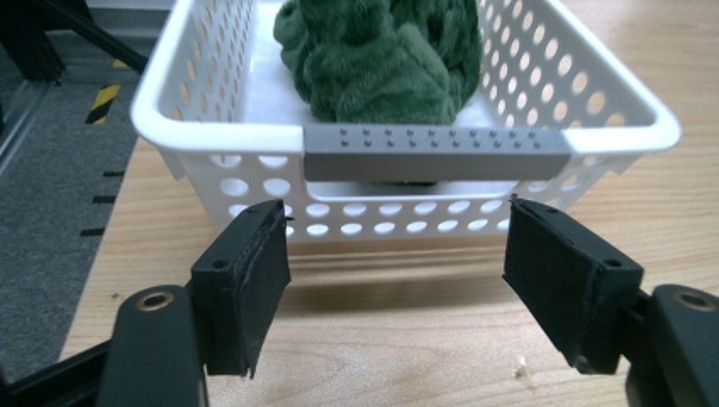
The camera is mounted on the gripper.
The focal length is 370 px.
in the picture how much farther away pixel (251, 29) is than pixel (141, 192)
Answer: 8.7 cm
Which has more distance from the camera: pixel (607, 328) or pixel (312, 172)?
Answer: pixel (312, 172)
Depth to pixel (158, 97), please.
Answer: 10.7 cm
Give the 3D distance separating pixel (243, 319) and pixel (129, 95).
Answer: 130.3 cm
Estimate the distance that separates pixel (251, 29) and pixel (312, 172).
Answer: 20.7 cm
